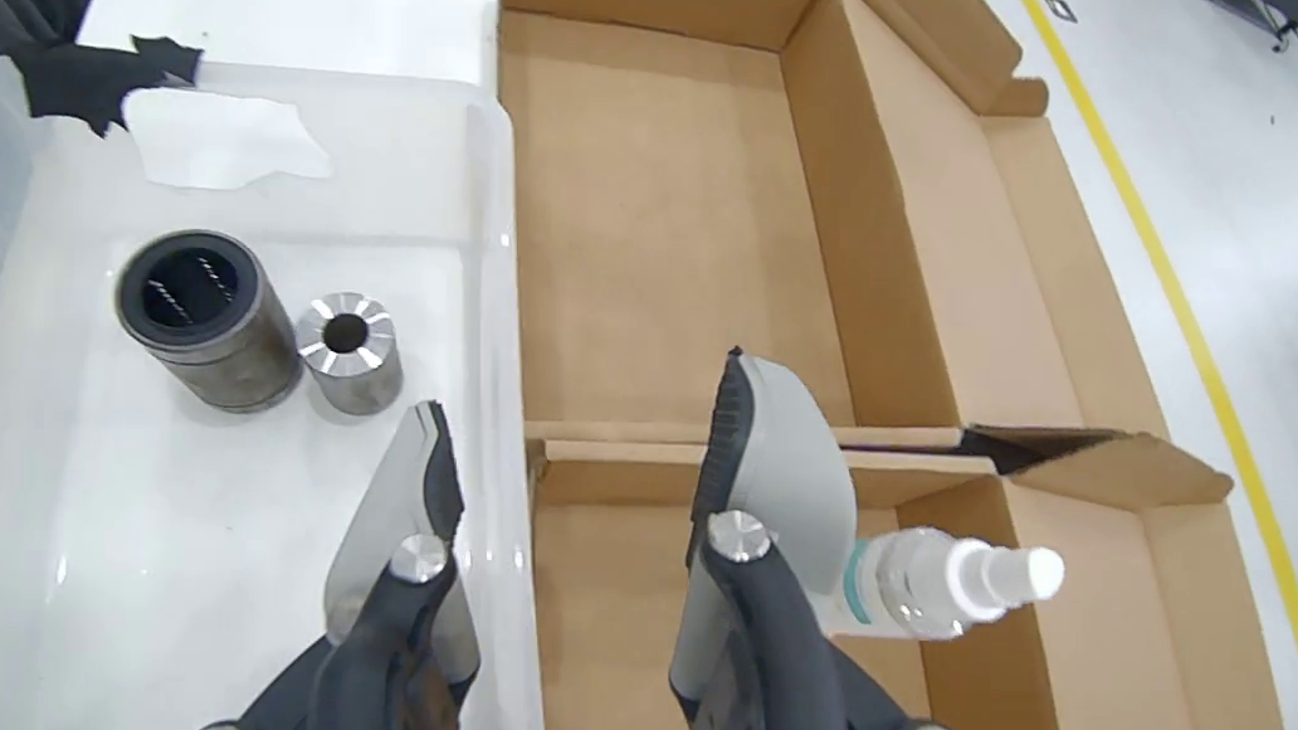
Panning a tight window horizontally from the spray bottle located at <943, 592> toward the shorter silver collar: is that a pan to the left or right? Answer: left
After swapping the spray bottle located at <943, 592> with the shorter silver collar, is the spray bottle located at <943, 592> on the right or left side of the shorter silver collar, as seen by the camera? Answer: left
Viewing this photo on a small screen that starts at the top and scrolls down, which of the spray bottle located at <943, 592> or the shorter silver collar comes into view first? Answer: the shorter silver collar
